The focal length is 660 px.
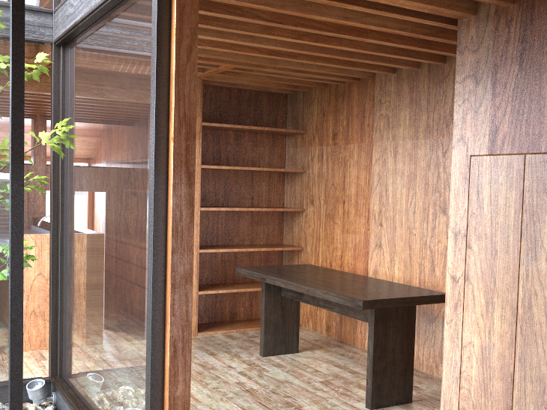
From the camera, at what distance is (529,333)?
3172mm

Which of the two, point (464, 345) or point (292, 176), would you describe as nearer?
point (464, 345)

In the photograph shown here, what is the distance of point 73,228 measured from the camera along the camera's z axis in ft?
14.0

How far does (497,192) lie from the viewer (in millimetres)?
3363

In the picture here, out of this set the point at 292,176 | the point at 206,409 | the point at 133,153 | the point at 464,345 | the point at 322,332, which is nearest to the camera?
the point at 133,153

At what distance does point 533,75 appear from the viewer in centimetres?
318

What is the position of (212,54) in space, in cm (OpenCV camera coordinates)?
(-44, -109, 485)

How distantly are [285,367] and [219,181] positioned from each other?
7.05 feet

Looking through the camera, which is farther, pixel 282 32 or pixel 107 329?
pixel 282 32

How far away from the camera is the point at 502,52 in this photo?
3.35 meters

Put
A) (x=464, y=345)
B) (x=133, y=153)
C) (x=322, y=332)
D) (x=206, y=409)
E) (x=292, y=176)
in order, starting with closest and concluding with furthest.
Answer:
(x=133, y=153)
(x=464, y=345)
(x=206, y=409)
(x=322, y=332)
(x=292, y=176)

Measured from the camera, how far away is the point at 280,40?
448 cm

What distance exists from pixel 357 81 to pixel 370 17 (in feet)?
6.42

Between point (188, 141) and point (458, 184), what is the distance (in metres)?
1.60

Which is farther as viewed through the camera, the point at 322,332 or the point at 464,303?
the point at 322,332

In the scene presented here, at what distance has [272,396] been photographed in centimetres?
430

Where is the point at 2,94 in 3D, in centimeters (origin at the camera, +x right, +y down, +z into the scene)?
(-100, -40, 247)

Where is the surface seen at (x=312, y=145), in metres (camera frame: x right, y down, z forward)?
(0.37, -0.57, 6.39)

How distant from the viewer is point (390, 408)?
13.5 feet

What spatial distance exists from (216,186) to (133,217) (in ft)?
10.7

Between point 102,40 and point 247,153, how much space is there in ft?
9.88

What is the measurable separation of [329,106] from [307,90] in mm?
369

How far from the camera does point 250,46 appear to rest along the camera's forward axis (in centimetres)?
469
